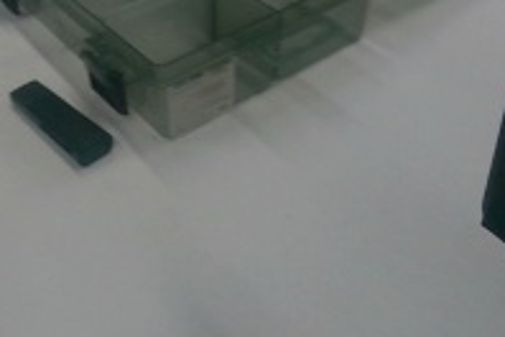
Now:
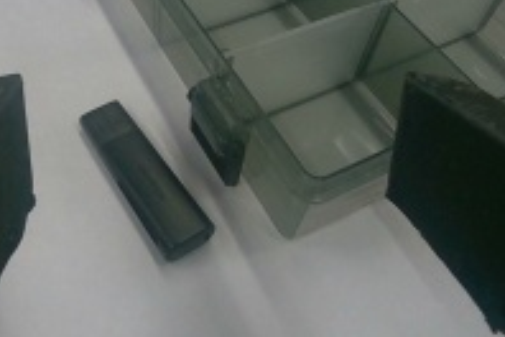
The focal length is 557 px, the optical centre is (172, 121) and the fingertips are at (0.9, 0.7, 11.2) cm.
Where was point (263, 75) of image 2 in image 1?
[134, 35]
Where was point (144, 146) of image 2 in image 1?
[58, 102]
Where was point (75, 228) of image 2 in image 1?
[10, 162]
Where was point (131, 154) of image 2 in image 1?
[47, 106]
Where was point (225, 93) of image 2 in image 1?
[103, 41]
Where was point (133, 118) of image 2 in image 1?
[50, 89]
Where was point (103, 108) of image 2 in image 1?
[26, 86]
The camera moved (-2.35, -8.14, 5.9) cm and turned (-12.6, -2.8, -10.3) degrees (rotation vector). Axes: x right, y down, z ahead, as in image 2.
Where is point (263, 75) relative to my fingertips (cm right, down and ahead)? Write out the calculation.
Same point in image 1: (134, 35)
Lens distortion: small
Without the rotation = (134, 35) rotated by (12.6, 2.8, 10.3) degrees = (188, -100)
Shift in y = -100 − 75 = -175 px
Pixels from centre = -100 − 121 = -221 px
Depth = (focal length × move down − pixels from centre × move ahead) ÷ shift = (557 × (-8.14) − (-221) × 5.9) ÷ (-175) = (-4533.98 − (-1303.9)) ÷ (-175) = -3230.08 ÷ (-175) = 18.5 cm
Right of the camera = (x − centre x) × depth ÷ focal length = (263 − 172) × 18.5 ÷ 557 = 3.0 cm
Down from the camera = (y − centre y) × depth ÷ focal length = (75 − 121) × 18.5 ÷ 557 = -1.5 cm
From the fingertips = (right, down, depth) − fingertips = (3.0, -1.5, 18.5) − (0.9, 0.7, 11.2) = (2.1, -2.2, 7.3) cm
If I closed now, would that point be between the fingertips? no
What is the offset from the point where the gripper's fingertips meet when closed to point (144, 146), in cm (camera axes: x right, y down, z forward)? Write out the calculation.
Same point in image 1: (58, 102)
Lens distortion: small
Without the rotation = (58, 102) rotated by (12.6, 2.8, 10.3) degrees = (99, -41)
Shift in y = -41 − 146 = -187 px
Pixels from centre = -41 − 121 = -162 px
Depth = (focal length × move down − pixels from centre × move ahead) ÷ shift = (557 × (-8.14) − (-162) × 5.9) ÷ (-187) = (-4533.98 − (-955.8)) ÷ (-187) = -3578.18 ÷ (-187) = 19.1 cm
Right of the camera = (x − centre x) × depth ÷ focal length = (144 − 172) × 19.1 ÷ 557 = -1.0 cm
Down from the camera = (y − centre y) × depth ÷ focal length = (146 − 121) × 19.1 ÷ 557 = 0.9 cm
From the fingertips = (right, down, depth) − fingertips = (-1.0, 0.9, 19.1) − (0.9, 0.7, 11.2) = (-1.9, 0.2, 7.9) cm
If I closed now, would that point be between the fingertips? no
